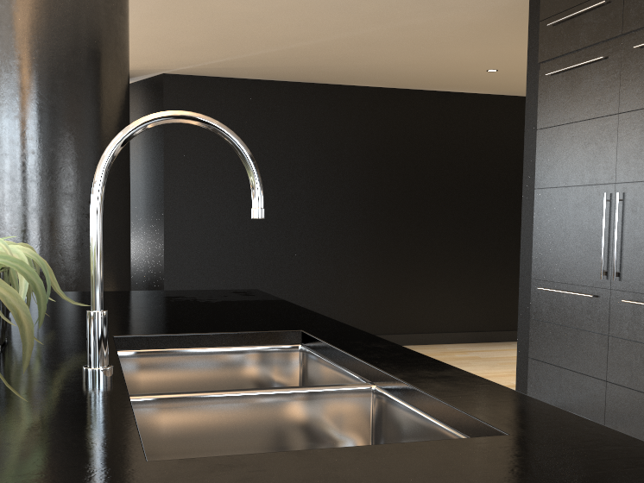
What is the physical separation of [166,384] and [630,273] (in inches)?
109

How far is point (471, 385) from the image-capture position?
1.16 meters

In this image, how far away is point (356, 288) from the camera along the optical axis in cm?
805

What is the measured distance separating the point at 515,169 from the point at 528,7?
3616mm

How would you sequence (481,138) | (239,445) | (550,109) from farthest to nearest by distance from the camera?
1. (481,138)
2. (550,109)
3. (239,445)

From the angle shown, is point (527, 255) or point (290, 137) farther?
point (290, 137)

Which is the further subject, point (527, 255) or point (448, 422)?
point (527, 255)

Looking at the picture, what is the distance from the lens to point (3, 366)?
126 centimetres

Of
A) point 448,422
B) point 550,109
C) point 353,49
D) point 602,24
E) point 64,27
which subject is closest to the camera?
point 448,422

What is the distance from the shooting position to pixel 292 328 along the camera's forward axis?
177cm

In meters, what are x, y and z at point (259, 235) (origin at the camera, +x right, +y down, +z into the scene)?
(-0.63, -0.06, 7.72)

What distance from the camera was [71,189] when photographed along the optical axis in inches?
140

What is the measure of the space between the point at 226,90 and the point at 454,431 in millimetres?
6873

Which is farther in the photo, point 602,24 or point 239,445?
point 602,24

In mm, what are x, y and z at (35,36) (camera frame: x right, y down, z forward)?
(-1281, -916, 3431)

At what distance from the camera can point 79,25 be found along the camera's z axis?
141 inches

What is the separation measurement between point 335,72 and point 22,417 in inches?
263

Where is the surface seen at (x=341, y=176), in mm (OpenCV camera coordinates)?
(200, -672, 7965)

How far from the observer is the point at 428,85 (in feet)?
26.3

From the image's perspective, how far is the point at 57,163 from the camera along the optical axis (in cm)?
350

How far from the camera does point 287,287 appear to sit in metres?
7.82

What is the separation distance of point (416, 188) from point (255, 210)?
7.09m

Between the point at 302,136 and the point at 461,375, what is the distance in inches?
265
